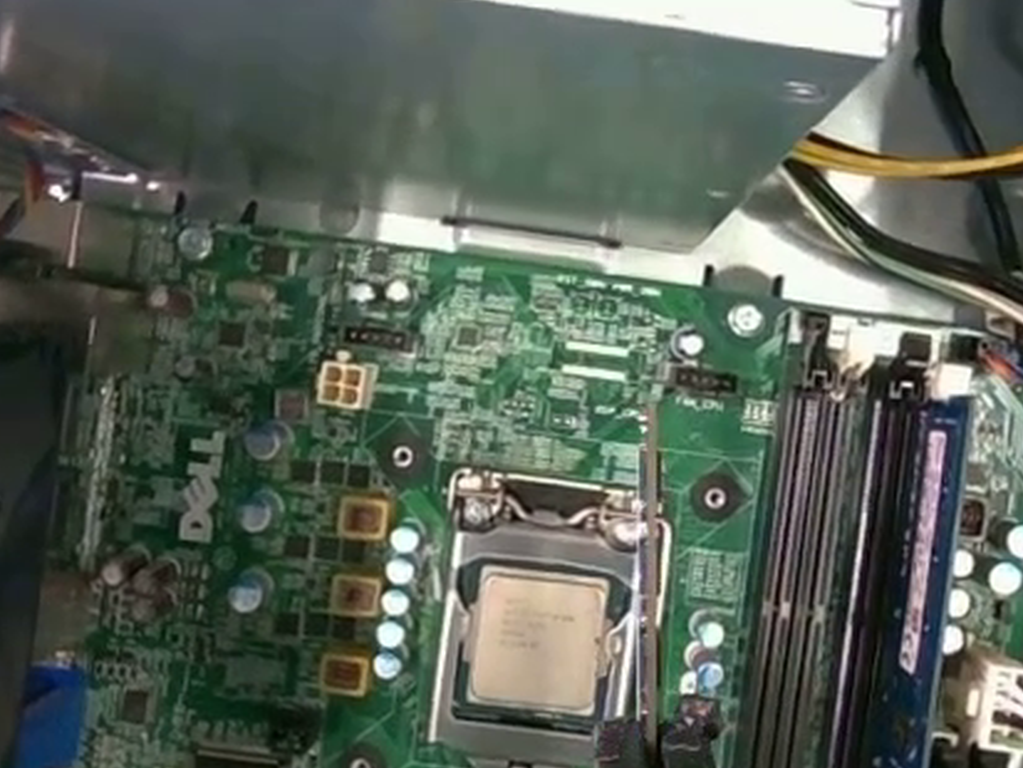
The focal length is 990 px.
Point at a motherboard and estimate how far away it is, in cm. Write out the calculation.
Location: (382, 474)
Edges: (63, 573), (936, 681)
Apparent size = √((936 - 63)² + (681 - 573)²) = 880 px
Actual size ≈ 19.7 cm
Distance from the camera = focal length × actual size / apparent size = 990 × 19.7 / 880 = 22.2 cm
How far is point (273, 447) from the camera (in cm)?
22.5
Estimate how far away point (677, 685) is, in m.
0.23
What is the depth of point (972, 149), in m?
0.24
